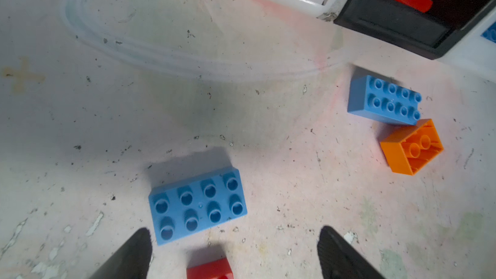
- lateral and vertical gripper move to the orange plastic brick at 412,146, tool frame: Right: 17.1 cm, down: 2.6 cm.
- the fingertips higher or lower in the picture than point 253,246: Higher.
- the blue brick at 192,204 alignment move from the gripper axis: Left: 2.7 cm, down: 2.4 cm.
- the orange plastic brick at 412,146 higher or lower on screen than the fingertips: Higher.
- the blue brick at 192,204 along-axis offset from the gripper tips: 3.4 cm.
